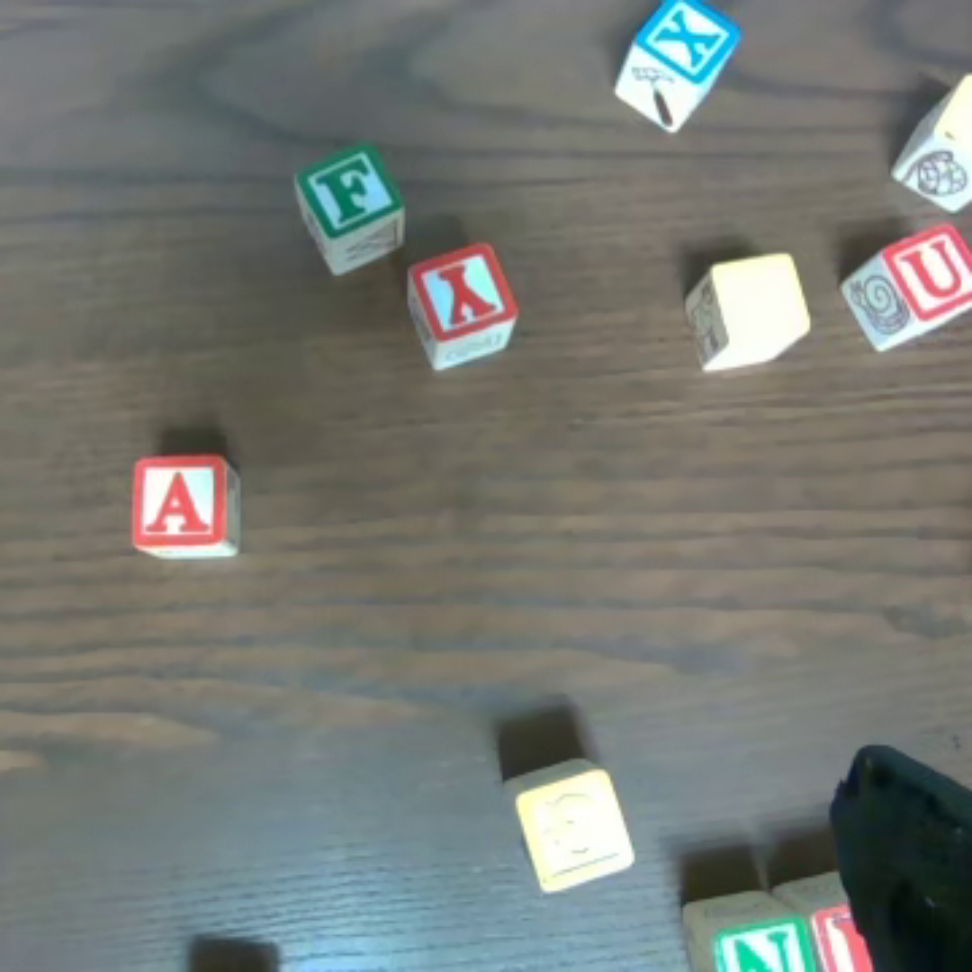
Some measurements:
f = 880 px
Find: distance between gripper tips and the green-faced cube at [349, 193]. I need it in m.
0.254 meters

Estimate the straight-line distance from the gripper tips to the red-lettered cube at [187, 511]. I need it in m.
0.205 meters

Would the yellow-faced cube at [565, 795] remain out ahead of the end effector after it moves 0.3 meters forward? Reply YES or NO.
NO

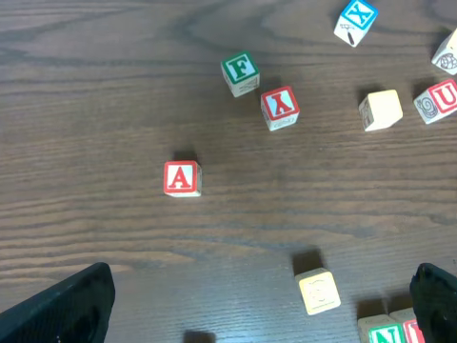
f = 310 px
Find: distance between gripper tips and the red-lettered cube at [183, 177]. I need it in m.
0.206 meters

Estimate the straight-line distance from the gripper tips to the green-faced cube at [240, 70]. I need it in m.
0.253 meters

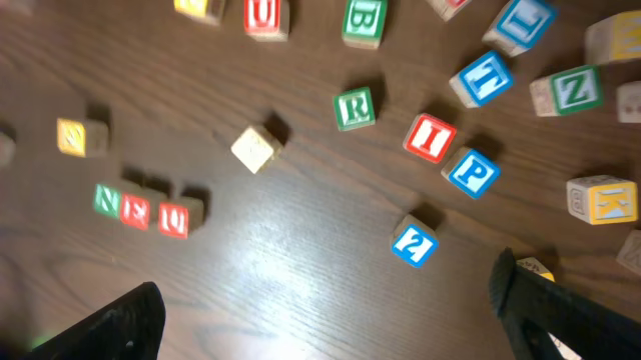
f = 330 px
Find: distance between gripper tips and the green-faced cube at [353, 103]. I need it in m.
0.195 meters

Estimate the straight-line distance from the gripper tips to the yellow-faced cube at [256, 148]. I need it in m.
0.206 meters

